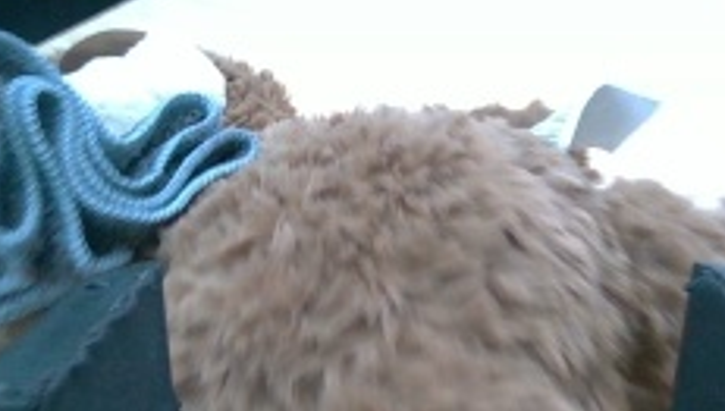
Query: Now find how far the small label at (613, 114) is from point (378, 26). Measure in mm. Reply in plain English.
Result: Best guess: 181 mm.
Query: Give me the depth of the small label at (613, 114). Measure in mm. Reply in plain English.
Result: About 351 mm.
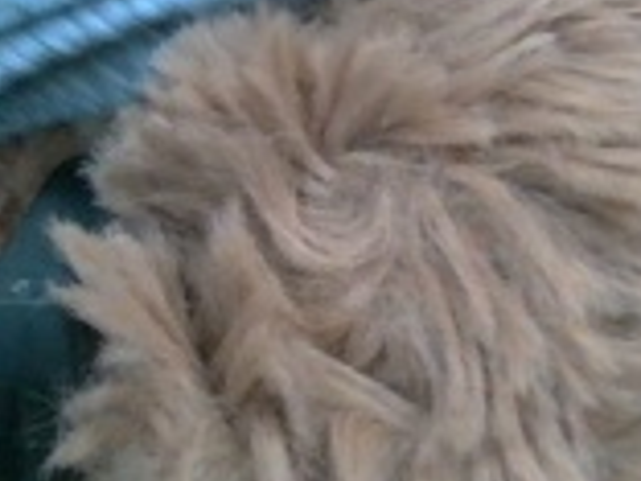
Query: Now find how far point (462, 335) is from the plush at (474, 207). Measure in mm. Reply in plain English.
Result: Best guess: 10 mm.
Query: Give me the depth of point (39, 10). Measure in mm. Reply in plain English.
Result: About 91 mm.
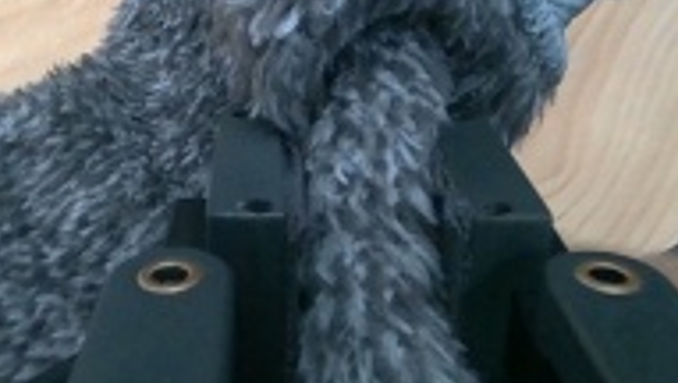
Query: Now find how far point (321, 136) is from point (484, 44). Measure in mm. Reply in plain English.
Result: Best guess: 29 mm.
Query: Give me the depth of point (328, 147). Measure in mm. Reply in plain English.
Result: About 98 mm.
